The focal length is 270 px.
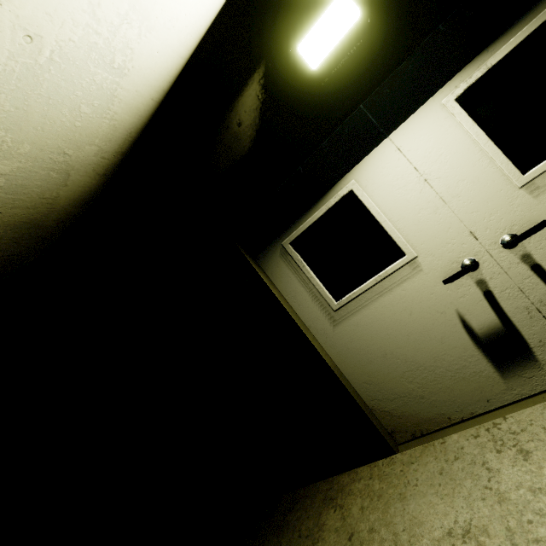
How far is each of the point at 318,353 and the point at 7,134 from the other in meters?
2.70

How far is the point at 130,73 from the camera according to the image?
1830 millimetres

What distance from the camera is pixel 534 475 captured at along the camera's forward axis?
1.57 metres

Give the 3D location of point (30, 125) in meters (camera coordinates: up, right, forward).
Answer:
(0.92, -1.52, 1.70)

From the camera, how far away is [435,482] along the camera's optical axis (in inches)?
75.7

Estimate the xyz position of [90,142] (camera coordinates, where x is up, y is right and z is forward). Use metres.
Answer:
(0.99, -1.37, 2.06)

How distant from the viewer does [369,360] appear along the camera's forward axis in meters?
2.43

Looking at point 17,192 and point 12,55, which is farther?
point 17,192

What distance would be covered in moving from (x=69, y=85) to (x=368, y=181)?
2097 mm

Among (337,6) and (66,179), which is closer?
(337,6)

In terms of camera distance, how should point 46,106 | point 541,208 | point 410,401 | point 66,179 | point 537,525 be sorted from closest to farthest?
point 537,525, point 46,106, point 541,208, point 66,179, point 410,401

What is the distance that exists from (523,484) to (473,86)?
8.12ft

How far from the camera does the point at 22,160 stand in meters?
1.85

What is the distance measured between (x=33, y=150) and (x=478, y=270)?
3.22 m

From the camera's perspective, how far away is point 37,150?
6.09 ft

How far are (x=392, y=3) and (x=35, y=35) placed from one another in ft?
6.93

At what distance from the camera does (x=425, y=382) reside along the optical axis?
7.50 ft

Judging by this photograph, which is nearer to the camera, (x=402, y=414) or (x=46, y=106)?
(x=46, y=106)

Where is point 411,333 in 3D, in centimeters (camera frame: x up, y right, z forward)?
(-50, 114, 225)

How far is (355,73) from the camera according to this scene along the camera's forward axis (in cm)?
195

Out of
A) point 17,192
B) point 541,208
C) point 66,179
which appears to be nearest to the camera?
point 541,208

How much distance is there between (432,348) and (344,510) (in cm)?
151

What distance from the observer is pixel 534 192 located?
180 cm
